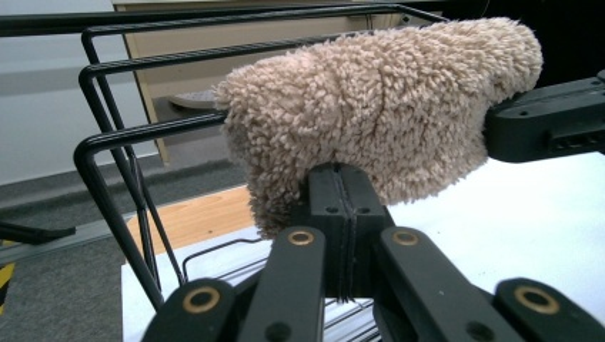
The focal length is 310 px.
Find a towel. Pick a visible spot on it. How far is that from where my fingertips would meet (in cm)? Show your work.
Where the fingertips would meet: pixel (329, 191), depth ~ 11.4 cm
Towel: pixel (373, 100), depth ~ 11.8 cm
Forward = object depth - fingertip depth = 11.8 - 11.4 = 0.4 cm
Right of the fingertips ~ 1.7 cm
Down from the fingertips ~ -3.4 cm
Total distance = sqrt(forward**2 + right**2 + down**2) = sqrt(0.4**2 + 1.7**2 + (-3.4)**2) = 3.8 cm
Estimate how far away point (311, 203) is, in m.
0.082
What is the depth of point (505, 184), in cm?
49.1
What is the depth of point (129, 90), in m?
1.159
